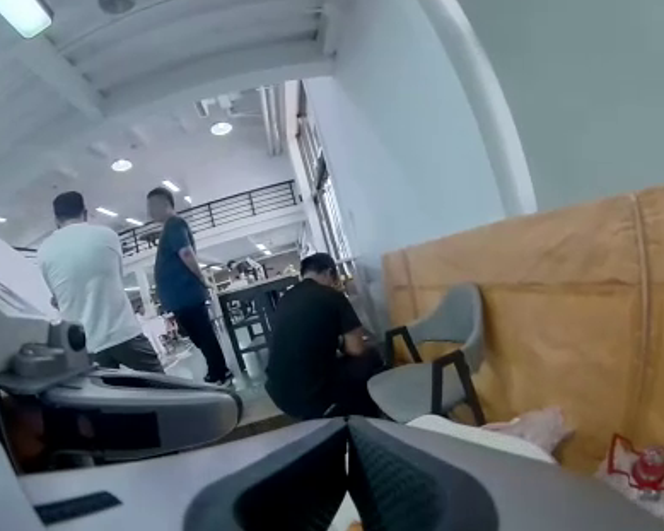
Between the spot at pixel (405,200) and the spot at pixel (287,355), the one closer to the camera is the spot at pixel (287,355).
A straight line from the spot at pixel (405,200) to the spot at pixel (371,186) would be 0.55 m long.
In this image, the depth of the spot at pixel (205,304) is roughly 1.90 m.
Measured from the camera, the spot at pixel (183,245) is 1.72 m away.
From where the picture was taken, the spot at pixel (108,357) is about 1.08 m away.
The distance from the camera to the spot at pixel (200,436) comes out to 0.12 m.
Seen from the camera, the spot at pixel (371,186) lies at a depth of 1.99 m.
